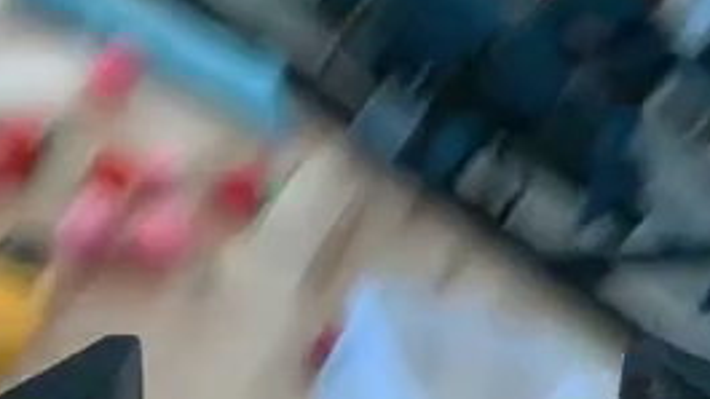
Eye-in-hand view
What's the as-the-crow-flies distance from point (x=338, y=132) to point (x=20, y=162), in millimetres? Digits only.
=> 245
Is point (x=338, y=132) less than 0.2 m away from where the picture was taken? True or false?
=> False.
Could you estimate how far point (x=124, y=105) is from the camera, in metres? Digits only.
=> 0.434
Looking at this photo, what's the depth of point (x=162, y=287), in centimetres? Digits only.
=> 34.5
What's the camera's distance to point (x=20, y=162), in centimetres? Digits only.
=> 35.0
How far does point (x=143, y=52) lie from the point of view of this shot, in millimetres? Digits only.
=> 488
